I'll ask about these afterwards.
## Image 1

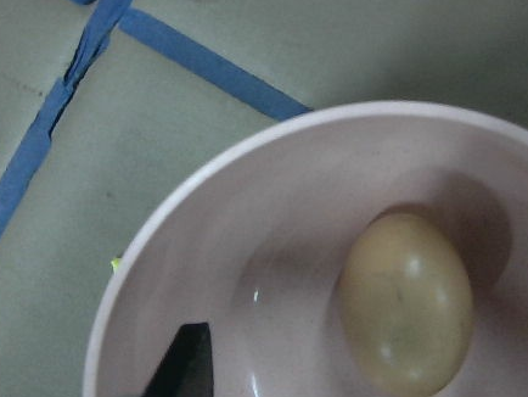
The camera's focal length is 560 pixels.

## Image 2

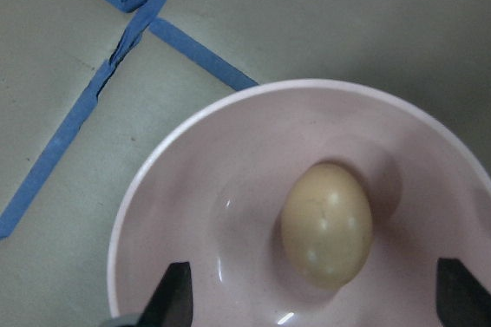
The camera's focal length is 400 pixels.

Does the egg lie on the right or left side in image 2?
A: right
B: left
A
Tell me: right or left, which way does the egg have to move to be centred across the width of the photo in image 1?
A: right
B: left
B
